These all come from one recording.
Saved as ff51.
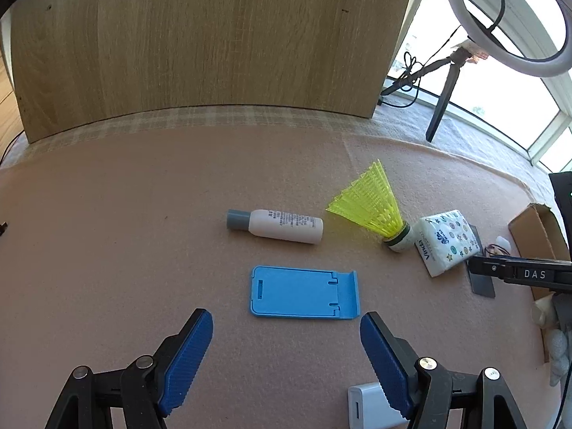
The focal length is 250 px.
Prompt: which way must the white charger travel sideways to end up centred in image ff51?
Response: Left

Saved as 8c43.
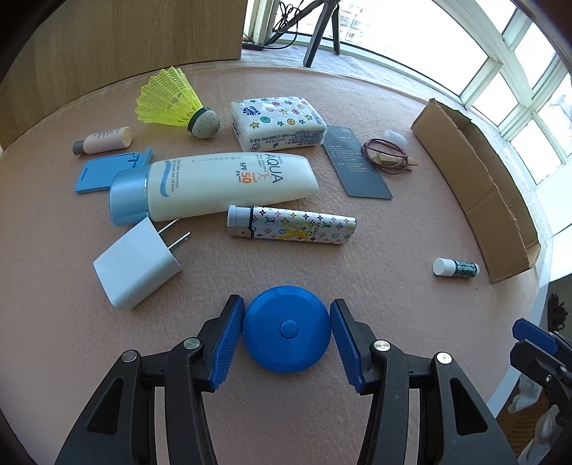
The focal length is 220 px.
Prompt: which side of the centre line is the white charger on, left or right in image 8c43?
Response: Left

